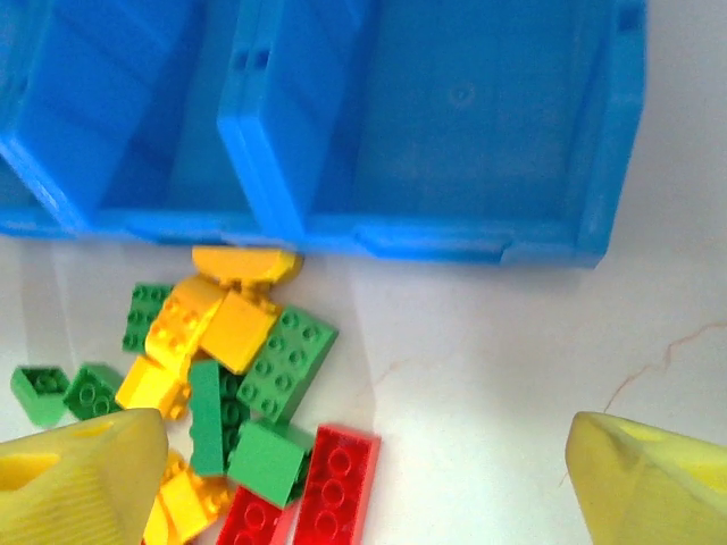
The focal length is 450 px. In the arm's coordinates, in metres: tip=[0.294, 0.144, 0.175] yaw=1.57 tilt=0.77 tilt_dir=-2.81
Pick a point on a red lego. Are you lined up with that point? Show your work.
Red lego: pixel (339, 481)
Spot straight below the gripper: (455, 404)
Error right in the picture ≈ -0.060 m
Error up in the picture ≈ -0.040 m
Picture right, in the arm's axes = (cos(yaw), sin(yaw)) = (cos(1.57), sin(1.57)) = (0.001, 1.000)
Picture up, in the arm's axes = (-sin(yaw), cos(yaw)) = (-1.000, 0.001)
Move = error right × picture right + error up × picture up = -0.060 × (0.001, 1.000) + (-0.040) × (-1.000, 0.001) = (0.040, -0.060) m
New position = tip + move = (0.294, 0.144) + (0.040, -0.060) = (0.334, 0.084) m
Distance to move = √(0.040² + (-0.060)²) = 0.072 m
Lined up (within 0.02 m)? 0.072 ≥ 0.02, so no
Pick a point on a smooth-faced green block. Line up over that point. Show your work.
Smooth-faced green block: pixel (270, 457)
Spot straight below the gripper: (455, 404)
Error right in the picture ≈ -0.095 m
Error up in the picture ≈ -0.028 m
Picture right, in the arm's axes = (cos(yaw), sin(yaw)) = (cos(1.57), sin(1.57)) = (0.001, 1.000)
Picture up, in the arm's axes = (-sin(yaw), cos(yaw)) = (-1.000, 0.001)
Move = error right × picture right + error up × picture up = -0.095 × (0.001, 1.000) + (-0.028) × (-1.000, 0.001) = (0.028, -0.095) m
New position = tip + move = (0.294, 0.144) + (0.028, -0.095) = (0.322, 0.049) m
Distance to move = √(0.028² + (-0.095)²) = 0.099 m
Lined up before the move (within 0.02 m)? 0.099 ≥ 0.02, so no
